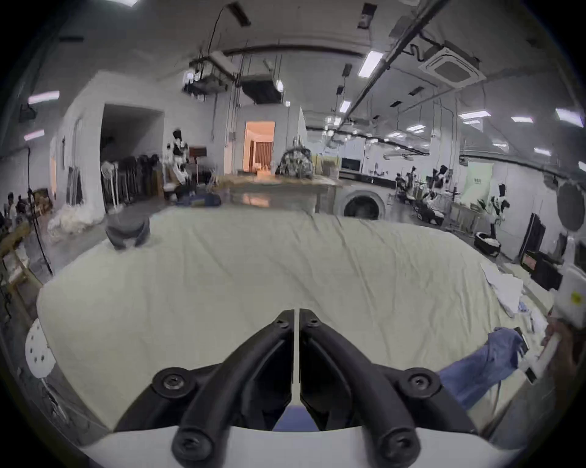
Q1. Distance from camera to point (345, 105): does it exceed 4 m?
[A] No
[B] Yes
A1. [B]

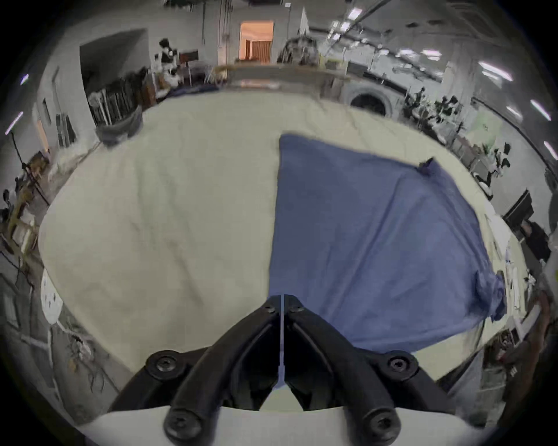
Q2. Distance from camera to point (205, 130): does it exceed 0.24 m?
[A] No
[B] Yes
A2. [B]

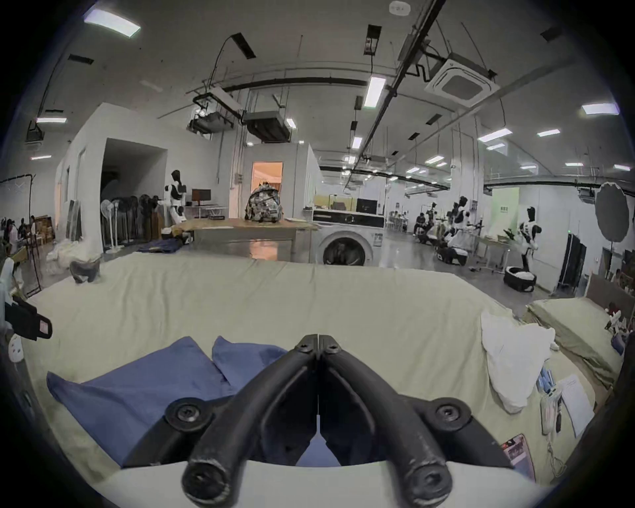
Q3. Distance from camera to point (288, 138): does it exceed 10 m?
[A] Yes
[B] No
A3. [B]

